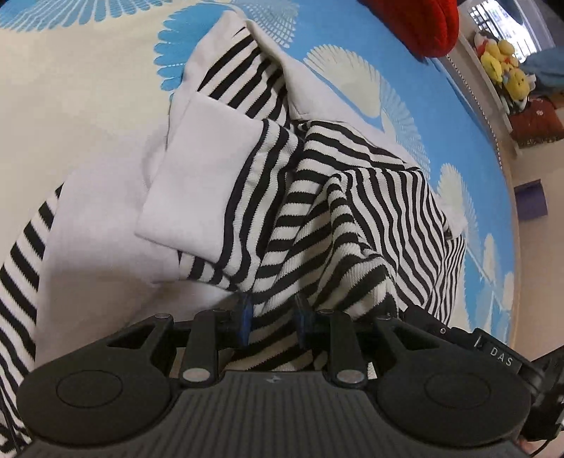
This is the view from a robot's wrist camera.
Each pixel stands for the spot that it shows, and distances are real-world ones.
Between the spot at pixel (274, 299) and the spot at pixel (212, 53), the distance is 181 millimetres.
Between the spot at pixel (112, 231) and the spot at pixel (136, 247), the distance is 17 millimetres.
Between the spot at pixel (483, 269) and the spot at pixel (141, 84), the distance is 659 millimetres.
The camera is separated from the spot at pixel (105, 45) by 127 millimetres.
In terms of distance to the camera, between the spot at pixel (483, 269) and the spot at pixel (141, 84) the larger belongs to the spot at pixel (483, 269).
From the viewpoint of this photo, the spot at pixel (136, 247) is 132 millimetres away.
